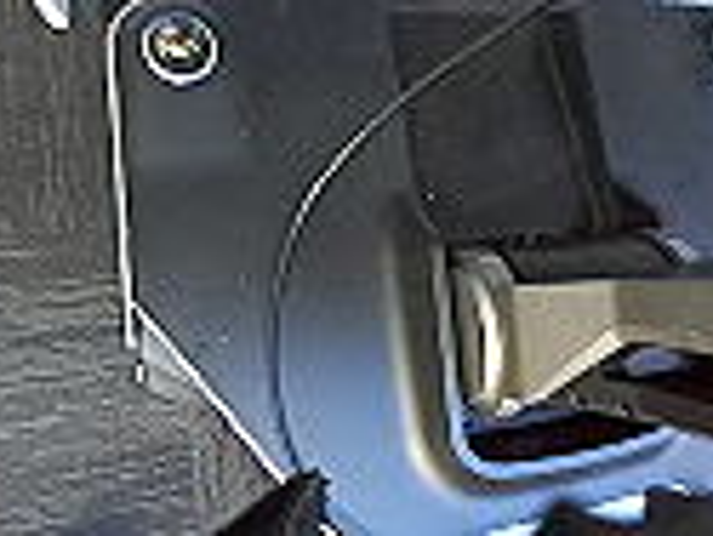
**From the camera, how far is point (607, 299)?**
24.7 cm

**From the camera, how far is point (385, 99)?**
44.0 cm

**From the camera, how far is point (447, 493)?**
38.8 cm

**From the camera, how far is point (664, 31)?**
51.0 cm

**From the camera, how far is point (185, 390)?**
41.8 cm

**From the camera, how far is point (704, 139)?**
49.7 cm

